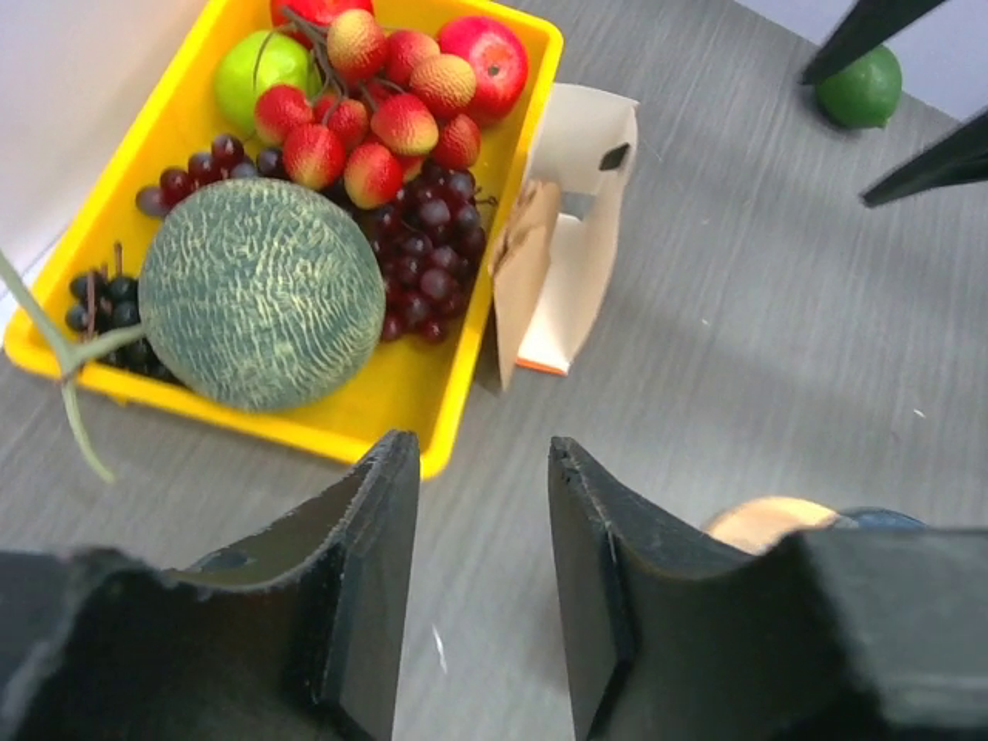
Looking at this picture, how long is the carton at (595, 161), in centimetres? ~18.6 cm
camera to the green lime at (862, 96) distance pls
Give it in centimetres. ~54.8 cm
